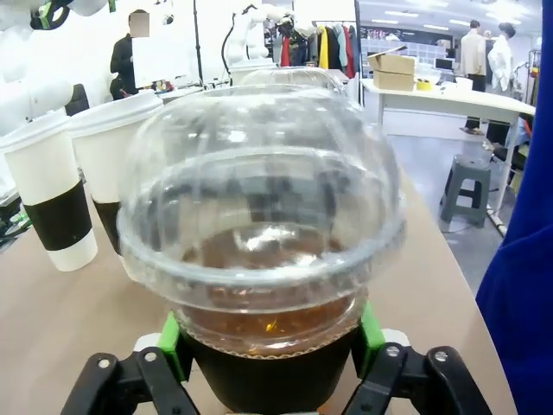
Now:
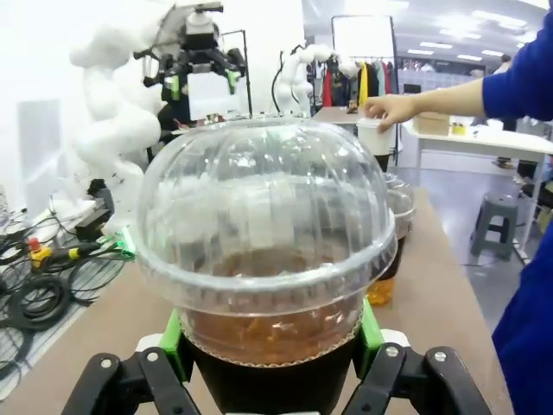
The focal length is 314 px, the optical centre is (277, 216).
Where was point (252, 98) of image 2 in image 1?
[203, 63]
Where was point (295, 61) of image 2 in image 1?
[246, 21]
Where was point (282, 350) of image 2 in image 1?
moved
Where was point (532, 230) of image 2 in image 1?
[506, 196]
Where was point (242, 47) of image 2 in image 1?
[191, 10]
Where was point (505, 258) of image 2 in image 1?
[479, 224]
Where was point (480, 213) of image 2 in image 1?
[450, 177]
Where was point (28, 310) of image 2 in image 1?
out of view
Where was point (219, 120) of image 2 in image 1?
[168, 87]
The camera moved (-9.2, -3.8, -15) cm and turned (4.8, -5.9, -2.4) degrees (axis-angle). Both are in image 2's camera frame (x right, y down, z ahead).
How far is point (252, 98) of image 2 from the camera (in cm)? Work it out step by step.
Same point in image 1: (203, 63)
Lens distortion: too large to triangulate
Depth by eye ≈ 259.8 cm
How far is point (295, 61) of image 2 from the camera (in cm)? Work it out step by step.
Same point in image 1: (246, 21)
Lens distortion: too large to triangulate
Depth by eye ≈ 214.8 cm
